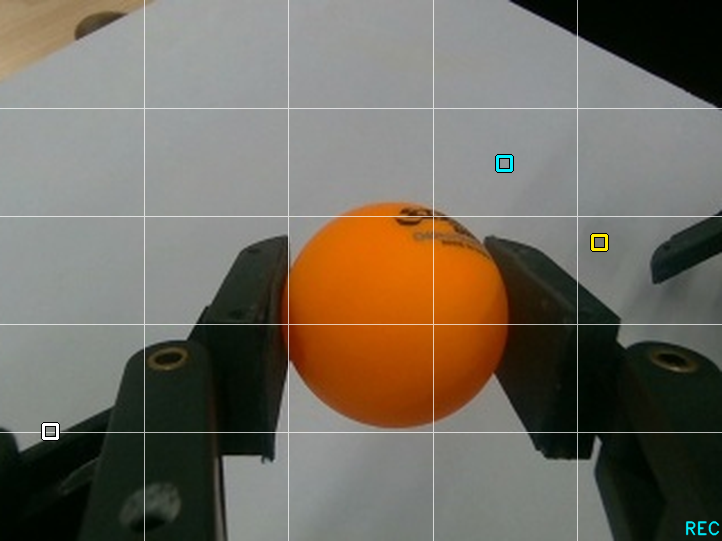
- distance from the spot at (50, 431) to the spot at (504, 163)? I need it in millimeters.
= 289
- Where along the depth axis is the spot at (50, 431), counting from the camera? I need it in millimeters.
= 196
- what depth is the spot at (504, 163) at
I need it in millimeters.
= 322
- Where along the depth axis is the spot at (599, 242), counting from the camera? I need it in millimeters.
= 303
